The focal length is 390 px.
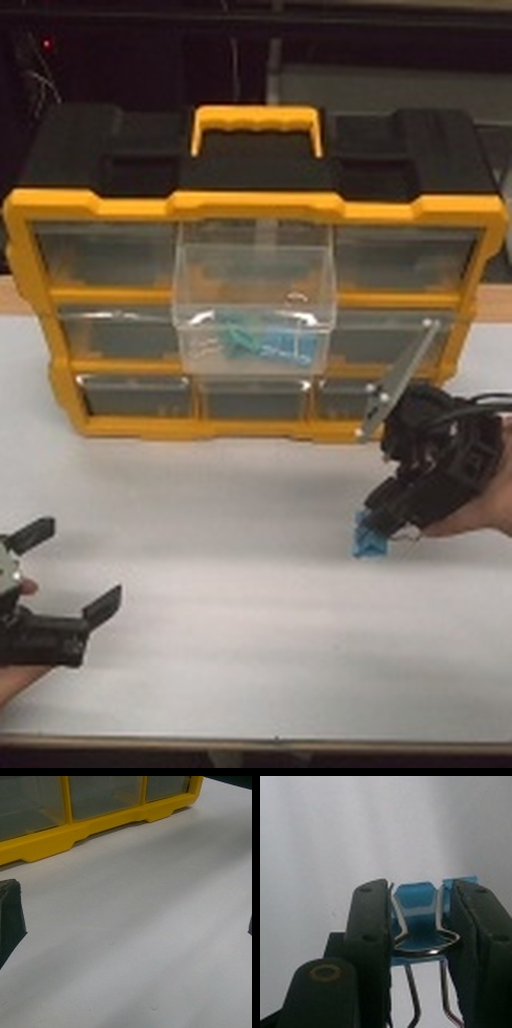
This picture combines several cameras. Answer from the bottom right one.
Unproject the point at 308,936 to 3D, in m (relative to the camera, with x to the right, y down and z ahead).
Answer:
(-0.050, 0.023, 0.253)

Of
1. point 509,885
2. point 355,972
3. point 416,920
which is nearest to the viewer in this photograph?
point 355,972

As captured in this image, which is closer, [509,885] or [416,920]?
[416,920]

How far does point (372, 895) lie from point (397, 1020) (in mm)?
159

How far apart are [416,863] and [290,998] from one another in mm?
190

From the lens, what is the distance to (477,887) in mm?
114

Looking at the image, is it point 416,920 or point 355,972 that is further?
point 416,920

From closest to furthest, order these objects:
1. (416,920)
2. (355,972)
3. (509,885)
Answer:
1. (355,972)
2. (416,920)
3. (509,885)

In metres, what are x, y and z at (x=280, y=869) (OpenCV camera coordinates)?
(-0.070, -0.022, 0.257)

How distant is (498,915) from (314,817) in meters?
0.19

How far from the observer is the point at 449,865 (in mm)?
247

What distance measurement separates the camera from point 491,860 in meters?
0.24

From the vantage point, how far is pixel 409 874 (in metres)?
0.25

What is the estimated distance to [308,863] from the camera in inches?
10.04

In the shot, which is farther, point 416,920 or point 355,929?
point 416,920

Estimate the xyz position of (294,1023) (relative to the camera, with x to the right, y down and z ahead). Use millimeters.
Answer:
(-14, 19, 60)

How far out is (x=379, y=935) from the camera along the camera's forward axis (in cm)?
8.2

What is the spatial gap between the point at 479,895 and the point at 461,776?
168mm

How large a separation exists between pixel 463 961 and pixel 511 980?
0.050 ft

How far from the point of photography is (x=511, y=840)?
24.3cm

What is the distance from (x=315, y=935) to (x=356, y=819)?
0.263 ft

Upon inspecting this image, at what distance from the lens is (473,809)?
0.810 feet

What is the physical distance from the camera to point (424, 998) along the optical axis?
0.24 meters
